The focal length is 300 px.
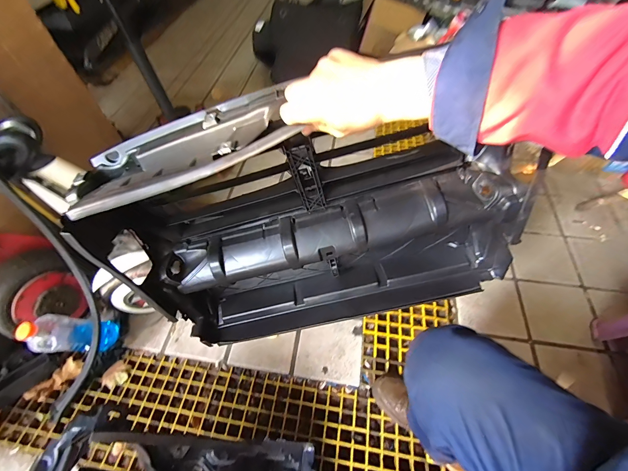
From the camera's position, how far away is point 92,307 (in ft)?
2.802

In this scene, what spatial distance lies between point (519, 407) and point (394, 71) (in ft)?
1.366

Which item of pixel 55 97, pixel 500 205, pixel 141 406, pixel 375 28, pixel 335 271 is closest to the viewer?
pixel 500 205

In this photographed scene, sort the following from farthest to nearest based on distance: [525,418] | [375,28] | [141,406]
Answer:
1. [375,28]
2. [141,406]
3. [525,418]

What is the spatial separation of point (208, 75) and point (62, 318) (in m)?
1.846

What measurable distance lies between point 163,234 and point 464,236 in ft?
2.528

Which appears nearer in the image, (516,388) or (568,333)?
(516,388)

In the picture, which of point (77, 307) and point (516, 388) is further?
point (77, 307)

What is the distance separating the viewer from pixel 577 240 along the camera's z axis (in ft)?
3.676

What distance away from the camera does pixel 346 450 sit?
0.807m

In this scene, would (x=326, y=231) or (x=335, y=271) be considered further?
(x=335, y=271)

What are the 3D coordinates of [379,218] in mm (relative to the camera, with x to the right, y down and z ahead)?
(137, -36, 623)

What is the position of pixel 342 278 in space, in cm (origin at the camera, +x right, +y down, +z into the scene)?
(7.7, 11.8, 82.0)

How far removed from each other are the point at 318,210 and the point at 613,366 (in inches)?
39.31

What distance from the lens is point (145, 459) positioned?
0.639 m

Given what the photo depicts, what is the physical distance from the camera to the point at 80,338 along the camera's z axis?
0.877 metres

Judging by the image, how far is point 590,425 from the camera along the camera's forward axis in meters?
0.373

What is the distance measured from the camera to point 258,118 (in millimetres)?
485

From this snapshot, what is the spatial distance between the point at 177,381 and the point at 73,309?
0.378 metres

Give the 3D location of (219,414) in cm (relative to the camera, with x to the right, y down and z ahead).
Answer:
(-27.6, 52.0, 86.8)

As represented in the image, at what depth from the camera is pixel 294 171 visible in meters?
0.553

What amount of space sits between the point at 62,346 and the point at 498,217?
1165 mm

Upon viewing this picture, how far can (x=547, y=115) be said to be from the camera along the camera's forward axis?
0.868ft
